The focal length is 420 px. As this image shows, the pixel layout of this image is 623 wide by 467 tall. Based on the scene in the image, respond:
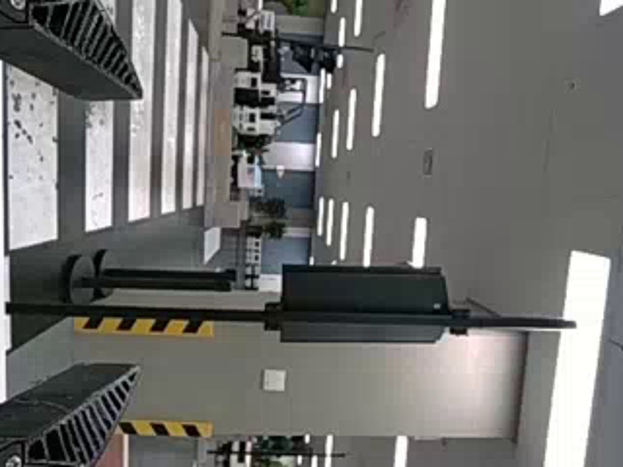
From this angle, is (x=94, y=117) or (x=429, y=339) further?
(x=94, y=117)

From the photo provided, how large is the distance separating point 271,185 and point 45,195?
9084 millimetres

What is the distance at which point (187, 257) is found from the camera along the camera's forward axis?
5.094 m

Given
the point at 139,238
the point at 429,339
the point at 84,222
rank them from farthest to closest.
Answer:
the point at 139,238
the point at 84,222
the point at 429,339

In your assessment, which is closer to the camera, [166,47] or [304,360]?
[304,360]

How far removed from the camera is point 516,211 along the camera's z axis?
2.701m

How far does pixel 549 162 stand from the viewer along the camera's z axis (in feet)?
7.902

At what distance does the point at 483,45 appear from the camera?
10.458 feet

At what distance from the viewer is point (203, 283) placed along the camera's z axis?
2358 millimetres

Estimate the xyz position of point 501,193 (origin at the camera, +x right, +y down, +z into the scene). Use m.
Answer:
(1.293, -0.273, 2.895)

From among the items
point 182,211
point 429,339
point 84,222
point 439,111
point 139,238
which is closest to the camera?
point 429,339

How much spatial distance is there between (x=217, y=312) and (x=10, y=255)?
0.875 m

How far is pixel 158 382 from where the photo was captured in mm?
2318

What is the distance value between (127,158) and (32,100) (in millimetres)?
1180

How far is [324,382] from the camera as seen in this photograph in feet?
7.924

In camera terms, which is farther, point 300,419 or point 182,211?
point 182,211

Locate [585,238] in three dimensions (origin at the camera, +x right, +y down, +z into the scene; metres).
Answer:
(1.364, 0.024, 2.121)

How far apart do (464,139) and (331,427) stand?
2437 mm

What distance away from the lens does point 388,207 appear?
219.71 inches

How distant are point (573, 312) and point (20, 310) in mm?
2489

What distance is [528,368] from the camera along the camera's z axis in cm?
251.1

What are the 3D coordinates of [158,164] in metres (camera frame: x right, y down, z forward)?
(-1.368, -0.620, 3.730)

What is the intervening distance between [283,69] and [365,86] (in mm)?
3979
